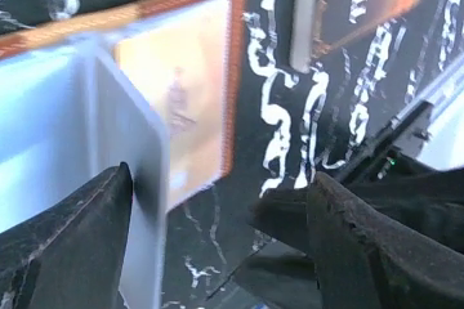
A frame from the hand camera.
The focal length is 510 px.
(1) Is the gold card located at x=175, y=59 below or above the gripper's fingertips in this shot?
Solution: Above
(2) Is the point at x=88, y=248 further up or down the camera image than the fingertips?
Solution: Down
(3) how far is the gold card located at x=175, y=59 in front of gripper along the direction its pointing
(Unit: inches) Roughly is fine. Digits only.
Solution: 2
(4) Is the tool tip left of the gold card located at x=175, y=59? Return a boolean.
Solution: False
